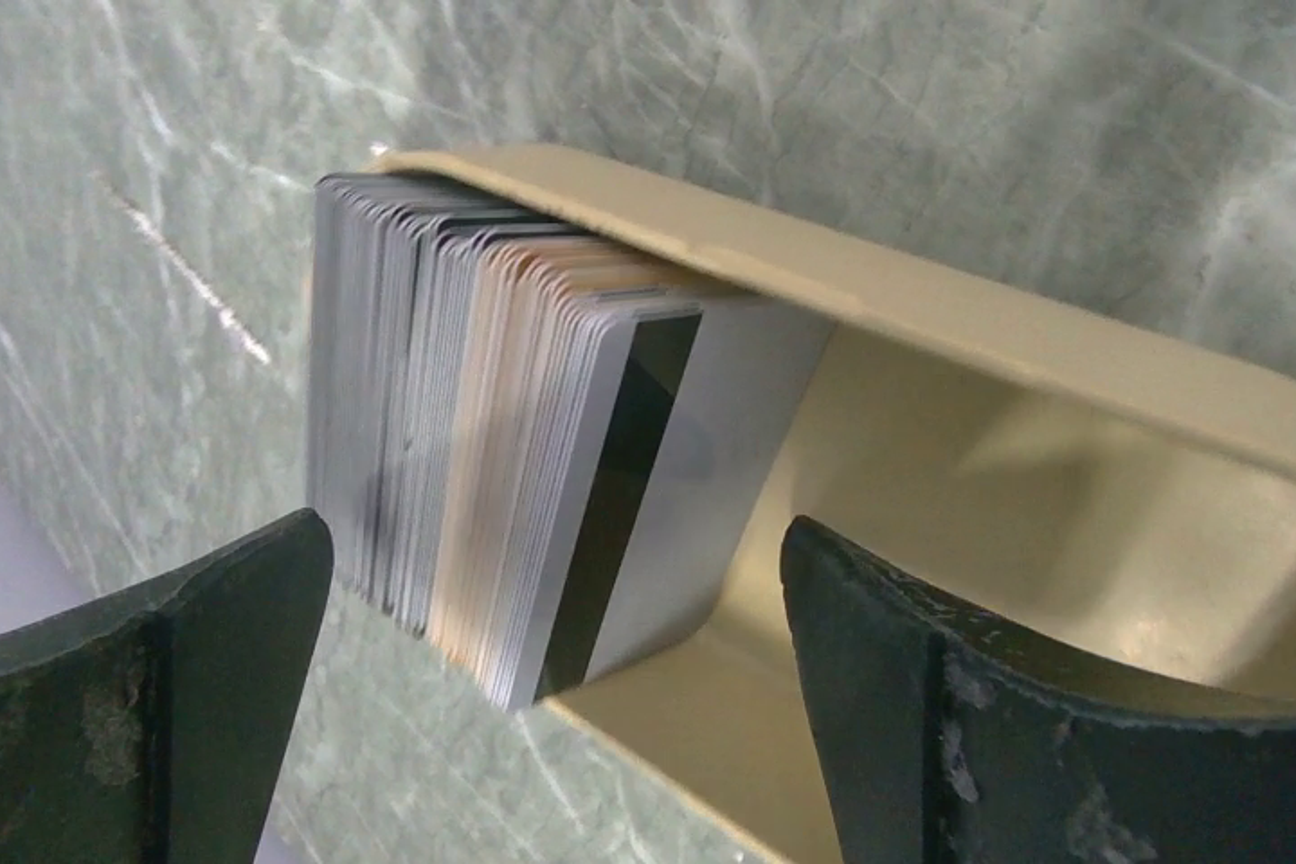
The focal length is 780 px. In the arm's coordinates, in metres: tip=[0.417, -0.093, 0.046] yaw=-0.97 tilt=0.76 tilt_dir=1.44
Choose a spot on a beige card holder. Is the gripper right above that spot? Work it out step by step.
Beige card holder: at (1077, 467)
Going straight down, the gripper lands at: (552, 528)
Offset right in the picture: about 0.080 m
Offset up in the picture: about 0.021 m
Picture right, in the arm's axes = (cos(yaw), sin(yaw)) = (cos(-0.97), sin(-0.97)) = (0.565, -0.825)
Picture up, in the arm's axes = (-sin(yaw), cos(yaw)) = (0.825, 0.565)
Move = offset right * picture right + offset up * picture up = 0.080 * (0.565, -0.825) + 0.021 * (0.825, 0.565) = (0.063, -0.054) m
New position = tip + move = (0.417, -0.093) + (0.063, -0.054) = (0.480, -0.147) m
Length of the move = sqrt(0.063^2 + (-0.054)^2) = 0.083 m
Lined up (within 0.02 m)? 0.083 >= 0.02, so no
